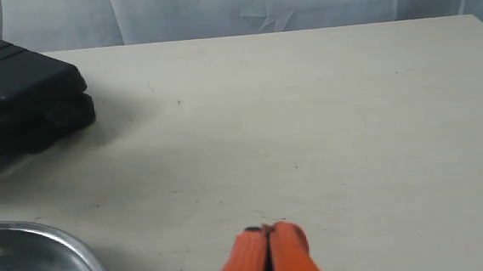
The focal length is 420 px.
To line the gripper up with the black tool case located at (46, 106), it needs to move 22.6 cm to the left.
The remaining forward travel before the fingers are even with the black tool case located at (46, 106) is 32.1 cm.
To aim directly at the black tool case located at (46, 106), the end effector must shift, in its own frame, down.
